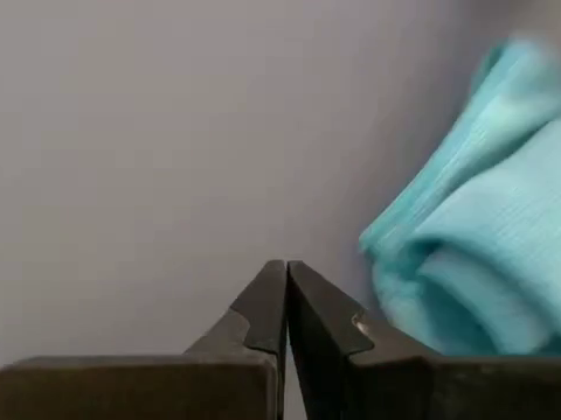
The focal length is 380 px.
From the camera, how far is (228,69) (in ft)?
0.498

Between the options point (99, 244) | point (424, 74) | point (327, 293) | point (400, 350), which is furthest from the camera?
point (424, 74)

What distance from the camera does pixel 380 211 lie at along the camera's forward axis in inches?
6.07

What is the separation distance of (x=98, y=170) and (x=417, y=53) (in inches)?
5.93

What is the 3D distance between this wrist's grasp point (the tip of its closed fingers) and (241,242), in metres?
0.030

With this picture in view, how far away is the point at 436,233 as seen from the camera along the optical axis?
0.423 feet

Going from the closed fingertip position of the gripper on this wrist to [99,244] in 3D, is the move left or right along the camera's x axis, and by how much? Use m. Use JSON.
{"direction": "left", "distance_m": 0.061}

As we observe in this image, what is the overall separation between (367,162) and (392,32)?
7.0cm

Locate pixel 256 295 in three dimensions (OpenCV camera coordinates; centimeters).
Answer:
(-0.5, 1.8, 8.1)

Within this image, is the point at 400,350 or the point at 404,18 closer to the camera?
the point at 400,350

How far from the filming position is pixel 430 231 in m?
0.129

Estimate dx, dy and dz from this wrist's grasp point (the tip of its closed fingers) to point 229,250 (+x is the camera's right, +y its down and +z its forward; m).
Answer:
(-0.019, -0.006, 0.022)

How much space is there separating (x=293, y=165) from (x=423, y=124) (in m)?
0.065

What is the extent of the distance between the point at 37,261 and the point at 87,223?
0.019 m

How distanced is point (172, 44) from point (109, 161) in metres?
0.055

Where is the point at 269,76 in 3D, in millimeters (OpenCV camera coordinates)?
(-5, -55, 156)

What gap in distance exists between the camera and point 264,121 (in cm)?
15.0

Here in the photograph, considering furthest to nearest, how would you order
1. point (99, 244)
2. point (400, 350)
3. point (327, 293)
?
point (99, 244), point (327, 293), point (400, 350)

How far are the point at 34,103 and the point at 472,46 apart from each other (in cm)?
19.8

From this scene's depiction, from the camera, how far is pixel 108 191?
126mm

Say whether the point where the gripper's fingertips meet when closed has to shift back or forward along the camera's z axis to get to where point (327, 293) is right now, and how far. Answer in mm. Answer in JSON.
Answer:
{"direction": "back", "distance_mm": 26}

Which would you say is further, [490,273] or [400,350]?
[490,273]

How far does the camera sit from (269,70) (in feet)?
0.515

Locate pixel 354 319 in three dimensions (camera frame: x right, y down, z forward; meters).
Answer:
(0.014, 0.020, 0.072)

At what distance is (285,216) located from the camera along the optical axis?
141 millimetres

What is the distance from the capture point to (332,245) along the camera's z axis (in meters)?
0.143

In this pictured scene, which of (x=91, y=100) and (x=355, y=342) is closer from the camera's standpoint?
(x=355, y=342)
